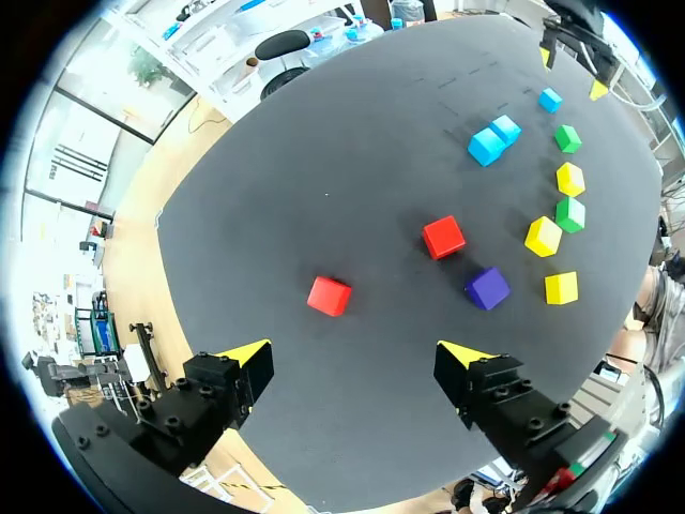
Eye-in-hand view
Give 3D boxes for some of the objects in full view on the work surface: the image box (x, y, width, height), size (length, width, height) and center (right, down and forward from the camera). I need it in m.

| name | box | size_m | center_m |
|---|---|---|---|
| purple cube | [466, 268, 43, 43] | [0.035, 0.032, 0.030] | [0.135, 0.030, 0.183] |
| blue cube | [468, 127, 38, 39] | [0.038, 0.033, 0.029] | [0.163, -0.126, 0.199] |
| red cube | [307, 276, 45, 41] | [0.034, 0.032, 0.030] | [-0.010, 0.039, 0.224] |

